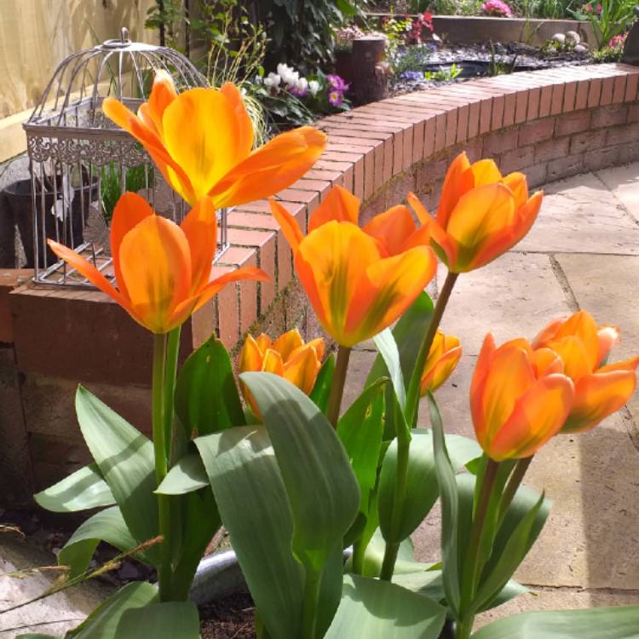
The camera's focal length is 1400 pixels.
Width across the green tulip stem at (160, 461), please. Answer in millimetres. approx. 7 millimetres
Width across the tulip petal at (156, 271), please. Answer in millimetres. approx. 40 millimetres
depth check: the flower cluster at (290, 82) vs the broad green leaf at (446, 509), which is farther the flower cluster
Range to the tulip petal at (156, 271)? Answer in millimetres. approx. 826 millimetres
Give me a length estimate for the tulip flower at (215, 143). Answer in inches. approx. 5 inches
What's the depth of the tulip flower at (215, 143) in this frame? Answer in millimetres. approx. 860 millimetres
